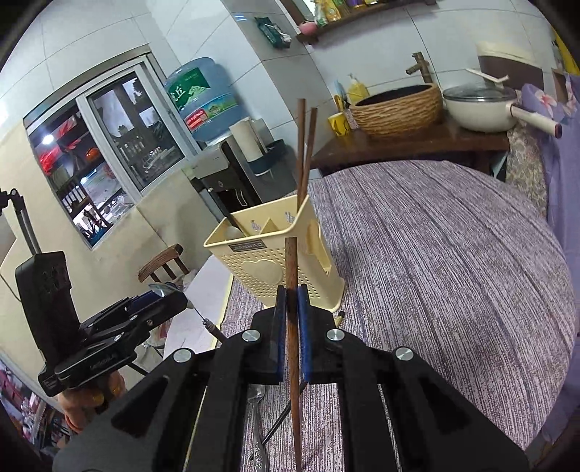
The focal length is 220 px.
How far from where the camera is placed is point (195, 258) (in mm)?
1051

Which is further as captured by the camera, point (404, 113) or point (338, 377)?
point (404, 113)

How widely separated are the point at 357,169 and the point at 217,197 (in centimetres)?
73.6

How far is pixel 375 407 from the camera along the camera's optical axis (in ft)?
0.147

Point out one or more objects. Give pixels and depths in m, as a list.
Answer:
- brown chopstick (291, 287): 0.120 m

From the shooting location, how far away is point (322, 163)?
0.847 m

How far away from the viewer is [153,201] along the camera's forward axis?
89.0cm

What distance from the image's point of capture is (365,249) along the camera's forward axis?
35.4 centimetres

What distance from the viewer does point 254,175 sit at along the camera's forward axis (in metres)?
0.906

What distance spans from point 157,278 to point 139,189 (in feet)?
1.395

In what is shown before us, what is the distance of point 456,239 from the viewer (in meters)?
0.269

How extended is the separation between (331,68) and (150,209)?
1.133m

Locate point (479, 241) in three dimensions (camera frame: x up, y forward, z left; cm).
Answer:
(-1.0, 24.0, -27.7)

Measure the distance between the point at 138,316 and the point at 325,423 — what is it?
210mm

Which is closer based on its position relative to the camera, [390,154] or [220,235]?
[220,235]

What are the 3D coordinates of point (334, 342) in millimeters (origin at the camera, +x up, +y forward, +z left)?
(-40, 76, -17)

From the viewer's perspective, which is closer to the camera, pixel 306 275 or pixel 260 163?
pixel 306 275

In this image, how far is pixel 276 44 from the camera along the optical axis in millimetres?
699
